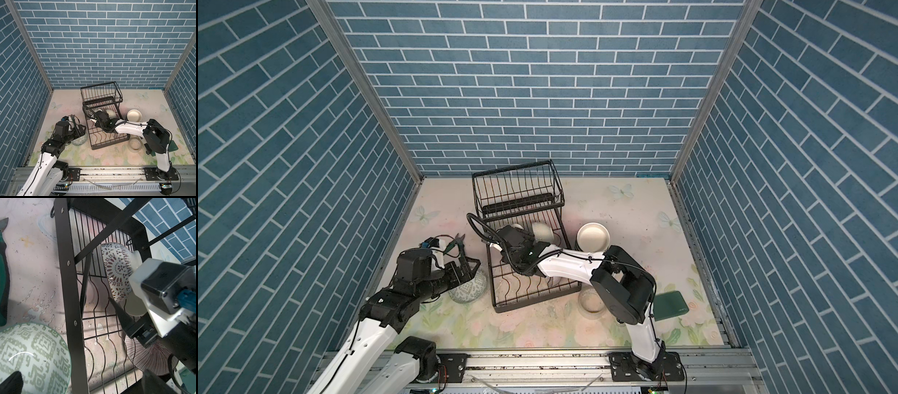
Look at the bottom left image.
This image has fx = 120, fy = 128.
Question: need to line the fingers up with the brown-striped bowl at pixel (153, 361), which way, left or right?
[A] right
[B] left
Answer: A

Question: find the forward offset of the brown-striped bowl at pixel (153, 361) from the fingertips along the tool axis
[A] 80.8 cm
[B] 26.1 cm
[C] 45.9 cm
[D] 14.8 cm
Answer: D

